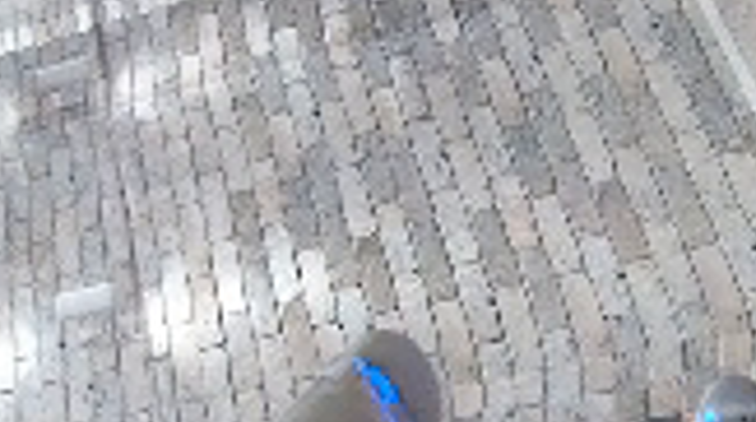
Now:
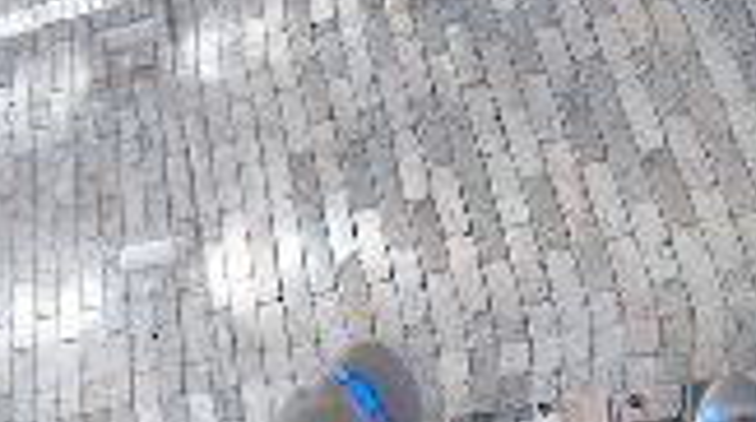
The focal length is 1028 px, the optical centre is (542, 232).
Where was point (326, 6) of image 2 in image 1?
[265, 40]
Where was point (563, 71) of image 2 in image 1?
[511, 104]
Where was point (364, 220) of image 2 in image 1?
[308, 260]
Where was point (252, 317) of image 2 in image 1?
[194, 364]
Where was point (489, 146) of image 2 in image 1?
[435, 182]
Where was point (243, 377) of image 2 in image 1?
out of view
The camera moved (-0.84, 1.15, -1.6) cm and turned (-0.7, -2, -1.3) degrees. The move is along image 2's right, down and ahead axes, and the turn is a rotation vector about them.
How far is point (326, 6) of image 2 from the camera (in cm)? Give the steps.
In image 1: (265, 40)
Lens distortion: small, but non-square pixels can throw off triangulation
Estimated depth ≈ 63.2 cm
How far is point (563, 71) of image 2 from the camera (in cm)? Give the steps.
In image 1: (511, 104)
Lens distortion: small, but non-square pixels can throw off triangulation
Estimated depth ≈ 59.3 cm
